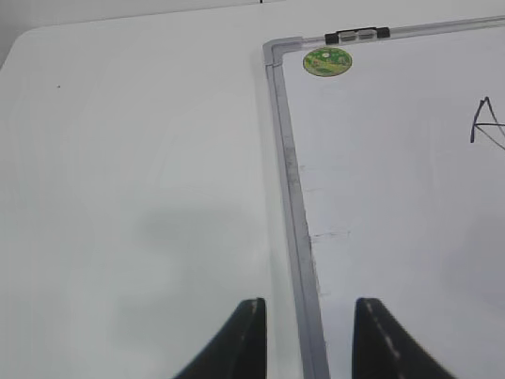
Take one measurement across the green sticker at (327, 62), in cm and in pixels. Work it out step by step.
Actual size ≈ 5.5 cm
Opposite edges: (304, 62), (352, 62)
Apparent size = 352 - 304 = 48 px
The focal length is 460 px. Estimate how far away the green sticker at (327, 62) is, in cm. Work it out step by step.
Depth = focal length × actual size / apparent size = 460 × 5.5 / 48 = 52.7 cm
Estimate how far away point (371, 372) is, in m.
0.095
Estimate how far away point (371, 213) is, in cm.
39.2
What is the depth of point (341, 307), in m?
0.340
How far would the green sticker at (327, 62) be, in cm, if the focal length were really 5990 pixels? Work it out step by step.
Depth = focal length × actual size / apparent size = 5990 × 5.5 / 48 = 686.4 cm
